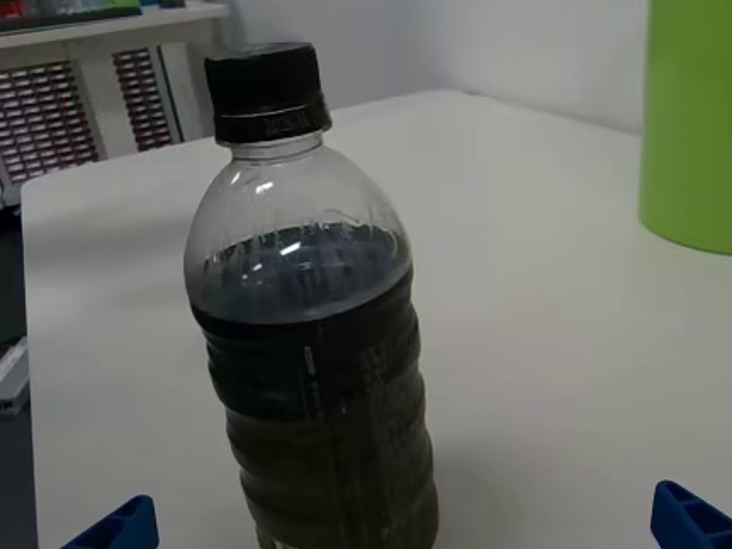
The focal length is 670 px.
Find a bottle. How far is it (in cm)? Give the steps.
Position in the image: (323, 349)
Edges: (207, 349), (413, 304)
Span in pixels = √((413 - 207)² + (349 - 304)²) = 211 px
Real span ≈ 6.1 cm
Distance from the camera = focal length · real span / span in pixels = 670 · 6.1 / 211 = 19.4 cm
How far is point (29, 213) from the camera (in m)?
0.688
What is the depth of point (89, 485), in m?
0.307
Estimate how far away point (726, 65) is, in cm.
39.1
